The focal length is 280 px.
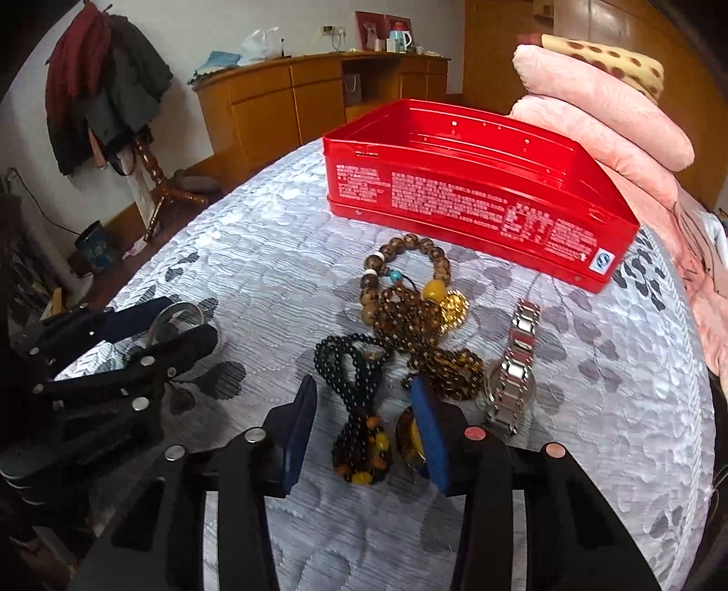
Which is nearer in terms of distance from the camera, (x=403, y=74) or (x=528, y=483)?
(x=528, y=483)

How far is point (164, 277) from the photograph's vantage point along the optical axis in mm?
190

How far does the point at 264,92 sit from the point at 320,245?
4.783 feet

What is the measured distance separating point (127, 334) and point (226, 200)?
0.19 meters

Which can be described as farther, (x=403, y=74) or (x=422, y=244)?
(x=403, y=74)

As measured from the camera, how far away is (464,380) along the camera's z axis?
124 millimetres

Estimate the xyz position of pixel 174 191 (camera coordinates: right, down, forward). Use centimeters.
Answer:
(-96.9, -60.9, 110.4)

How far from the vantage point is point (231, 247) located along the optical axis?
20.5cm

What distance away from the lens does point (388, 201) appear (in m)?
0.19

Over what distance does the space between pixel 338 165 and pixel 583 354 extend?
212mm

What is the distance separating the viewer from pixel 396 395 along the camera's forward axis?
13.0cm

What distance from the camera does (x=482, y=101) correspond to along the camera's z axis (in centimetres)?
272.7

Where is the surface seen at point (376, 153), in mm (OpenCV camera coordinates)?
(9, -104, 166)

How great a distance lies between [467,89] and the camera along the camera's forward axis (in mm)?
2756

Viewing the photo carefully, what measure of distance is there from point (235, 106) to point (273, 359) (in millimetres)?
1476

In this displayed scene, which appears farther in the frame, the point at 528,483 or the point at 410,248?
the point at 410,248

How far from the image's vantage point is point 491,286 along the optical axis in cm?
17.1
